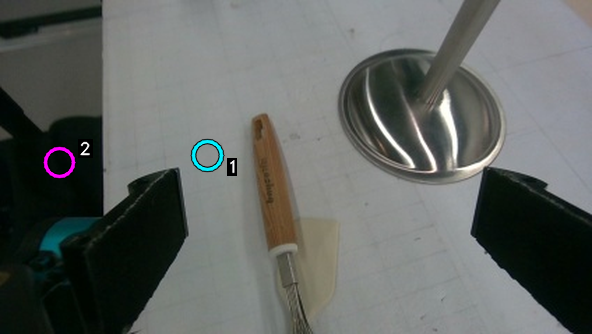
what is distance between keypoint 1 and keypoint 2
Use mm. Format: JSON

{"answer_mm": 260}

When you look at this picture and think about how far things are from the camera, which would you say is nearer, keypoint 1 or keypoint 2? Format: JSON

{"answer": "keypoint 1"}

